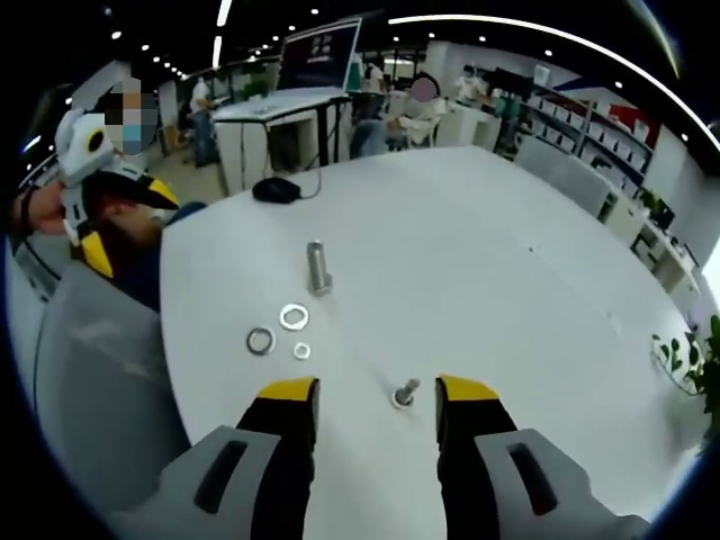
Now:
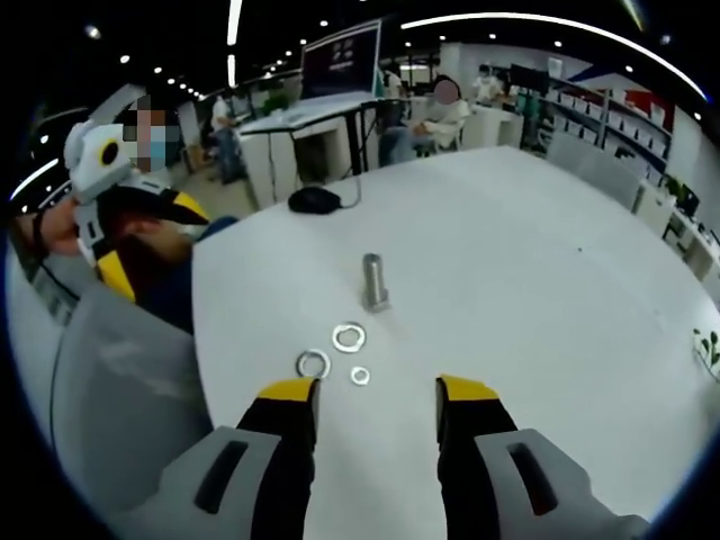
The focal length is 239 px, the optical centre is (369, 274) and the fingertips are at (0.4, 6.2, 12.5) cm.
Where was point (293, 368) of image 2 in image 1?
[244, 343]
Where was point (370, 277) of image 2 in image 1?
[313, 263]
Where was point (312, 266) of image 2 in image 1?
[267, 252]
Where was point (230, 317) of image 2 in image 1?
[192, 298]
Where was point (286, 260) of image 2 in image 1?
[245, 246]
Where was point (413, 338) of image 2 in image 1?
[351, 320]
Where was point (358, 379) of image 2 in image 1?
[299, 353]
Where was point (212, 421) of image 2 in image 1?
[176, 400]
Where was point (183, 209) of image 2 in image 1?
[157, 195]
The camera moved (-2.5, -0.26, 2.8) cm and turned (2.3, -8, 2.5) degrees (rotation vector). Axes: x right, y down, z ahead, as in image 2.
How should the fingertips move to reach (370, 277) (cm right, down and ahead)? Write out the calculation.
In image 1: (313, 263)
Lens distortion: small
Corrected for the turn = (313, 263) rotated by (-2.3, 8, -2.5) degrees = (347, 274)
Disparity in x = 347 - 370 = -23 px
Pixels from centre = 347 - 369 = -22 px
Depth = (focal length * move right - pixels from centre * move ahead) / disparity = (239 * (-2.5) - (-22) * 2.8) / (-23) = (-597.5 - (-61.6)) / (-23) = -535.9 / (-23) = 23.3 cm
Right of the camera = (x - centre x) * depth / focal length = (370 - 369) * 23.3 / 239 = 0.1 cm
Down from the camera = (y - centre y) * depth / focal length = (277 - 274) * 23.3 / 239 = 0.3 cm
Offset = (right, down, depth) - fingertips = (0.1, 0.3, 23.3) - (0.4, 6.2, 12.5) = (-0.3, -5.9, 10.8) cm
Between the fingers? no
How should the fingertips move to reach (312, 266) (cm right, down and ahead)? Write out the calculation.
In image 1: (267, 252)
Lens distortion: small
Corrected for the turn = (267, 252) rotated by (-2.3, 8, -2.5) degrees = (304, 266)
Disparity in x = 304 - 312 = -8 px, too small to triangulate
Depth by eye: about 32.8 cm
Right of the camera: about -8.0 cm
Down from the camera: about -1.2 cm
Offset = (right, down, depth) - fingertips = (-8.0, -1.2, 32.8) - (0.4, 6.2, 12.5) = (-8.4, -7.4, 20.3) cm
Between the fingers? no
